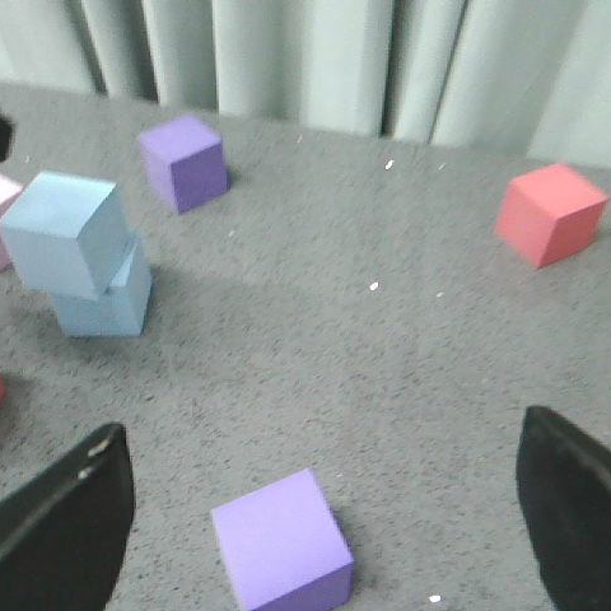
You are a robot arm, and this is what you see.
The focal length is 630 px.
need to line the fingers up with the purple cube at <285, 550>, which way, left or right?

left

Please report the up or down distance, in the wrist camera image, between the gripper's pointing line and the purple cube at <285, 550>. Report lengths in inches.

6.9 inches down

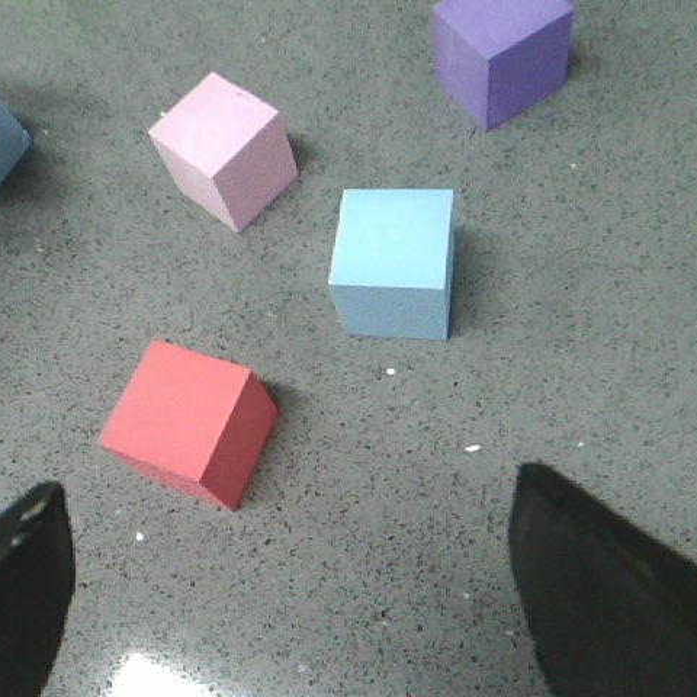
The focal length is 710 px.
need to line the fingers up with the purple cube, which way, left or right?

right

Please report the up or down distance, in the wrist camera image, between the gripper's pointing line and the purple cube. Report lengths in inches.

3.0 inches up

